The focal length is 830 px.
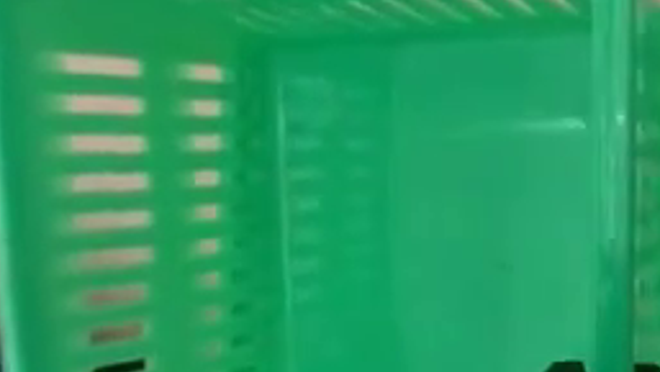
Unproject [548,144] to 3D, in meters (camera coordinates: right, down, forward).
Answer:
(0.043, -0.009, 0.163)

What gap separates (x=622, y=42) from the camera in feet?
0.284

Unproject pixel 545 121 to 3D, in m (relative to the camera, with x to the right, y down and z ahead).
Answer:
(0.043, -0.013, 0.163)

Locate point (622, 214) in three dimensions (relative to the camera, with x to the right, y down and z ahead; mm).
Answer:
(32, 3, 86)

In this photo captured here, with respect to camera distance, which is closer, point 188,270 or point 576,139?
point 576,139

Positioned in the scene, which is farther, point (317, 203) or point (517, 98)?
point (317, 203)

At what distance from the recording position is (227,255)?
193 mm

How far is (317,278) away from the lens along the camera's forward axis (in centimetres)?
19.5

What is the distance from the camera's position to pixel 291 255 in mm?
197

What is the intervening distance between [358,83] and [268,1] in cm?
3.1

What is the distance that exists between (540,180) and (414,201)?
3.0 centimetres

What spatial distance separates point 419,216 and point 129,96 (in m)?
0.062

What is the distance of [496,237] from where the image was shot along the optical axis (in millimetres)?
172

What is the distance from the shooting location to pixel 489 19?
0.156 metres

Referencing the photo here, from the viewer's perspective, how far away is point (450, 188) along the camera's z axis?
177 millimetres

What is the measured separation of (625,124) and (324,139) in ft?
0.361

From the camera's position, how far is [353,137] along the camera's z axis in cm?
18.9

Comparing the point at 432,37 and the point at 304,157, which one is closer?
the point at 432,37

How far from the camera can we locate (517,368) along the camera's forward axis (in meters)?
0.172

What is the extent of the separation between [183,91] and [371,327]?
0.210ft

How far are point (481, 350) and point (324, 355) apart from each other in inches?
1.53
